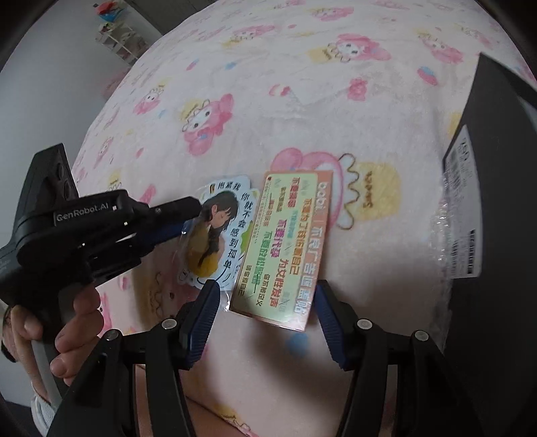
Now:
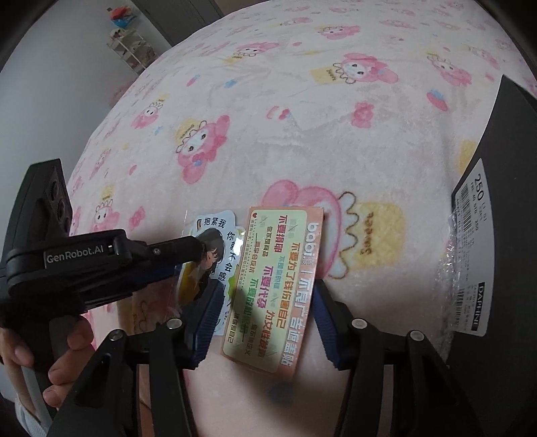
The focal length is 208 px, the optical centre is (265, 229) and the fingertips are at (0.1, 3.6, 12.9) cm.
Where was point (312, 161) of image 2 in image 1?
[314, 131]
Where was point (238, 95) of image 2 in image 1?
[239, 76]
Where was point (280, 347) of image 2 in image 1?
[293, 294]
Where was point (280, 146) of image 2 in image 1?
[284, 119]
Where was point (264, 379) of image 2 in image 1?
[277, 330]
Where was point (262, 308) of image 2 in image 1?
[276, 257]
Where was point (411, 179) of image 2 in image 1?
[404, 143]
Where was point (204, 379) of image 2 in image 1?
[219, 337]
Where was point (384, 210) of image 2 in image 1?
[381, 169]
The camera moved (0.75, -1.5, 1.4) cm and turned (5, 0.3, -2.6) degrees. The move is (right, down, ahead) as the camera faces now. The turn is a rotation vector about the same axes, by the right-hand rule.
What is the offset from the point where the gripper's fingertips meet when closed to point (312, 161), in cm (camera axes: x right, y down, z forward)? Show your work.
In image 1: (314, 131)
Lens distortion: too large to triangulate
Depth ≈ 14.6 cm
Right of the camera ≈ 3.5 cm
Down from the camera ≈ -5.1 cm
From the fingertips = (right, down, depth) - fingertips = (3.5, -5.1, 14.6) - (0.1, 3.6, 12.9) = (3.4, -8.7, 1.7) cm
Between the fingers? no
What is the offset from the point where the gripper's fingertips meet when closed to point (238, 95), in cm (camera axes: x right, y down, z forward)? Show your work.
In image 1: (239, 76)
Lens distortion: too large to triangulate
Depth ≈ 21.3 cm
Right of the camera ≈ -3.4 cm
Down from the camera ≈ -16.3 cm
From the fingertips = (right, down, depth) - fingertips = (-3.4, -16.3, 21.3) - (0.1, 3.6, 12.9) = (-3.5, -19.9, 8.4) cm
Between the fingers? no
